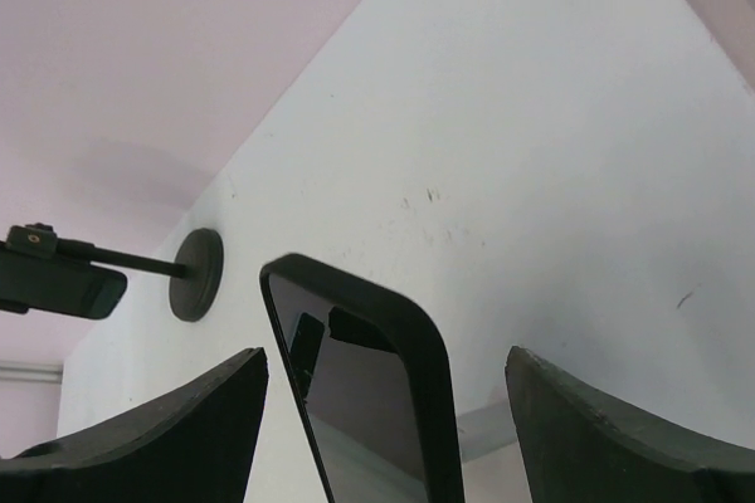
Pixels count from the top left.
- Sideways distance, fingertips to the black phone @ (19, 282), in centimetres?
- To line the gripper up with the black phone @ (19, 282), it needs to move 33.4 cm left.
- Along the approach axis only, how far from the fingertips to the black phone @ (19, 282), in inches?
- In the gripper's forward direction, the gap from the tips to the black phone @ (19, 282) measures 8.3 in.
